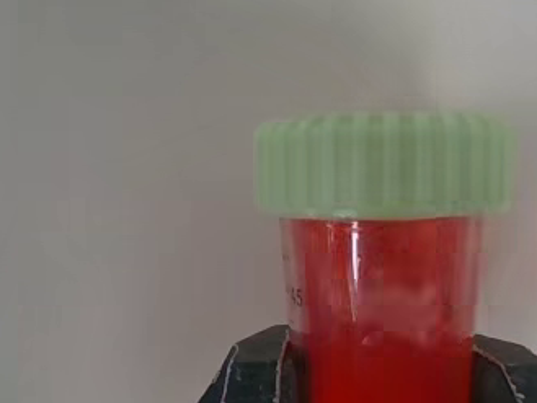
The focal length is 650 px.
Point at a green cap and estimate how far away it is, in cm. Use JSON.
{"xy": [340, 165], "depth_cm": 7.4}
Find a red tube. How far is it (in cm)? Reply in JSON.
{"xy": [381, 291], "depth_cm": 7.8}
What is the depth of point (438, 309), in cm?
7.9
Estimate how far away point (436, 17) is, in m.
0.113
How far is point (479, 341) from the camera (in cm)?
9.2
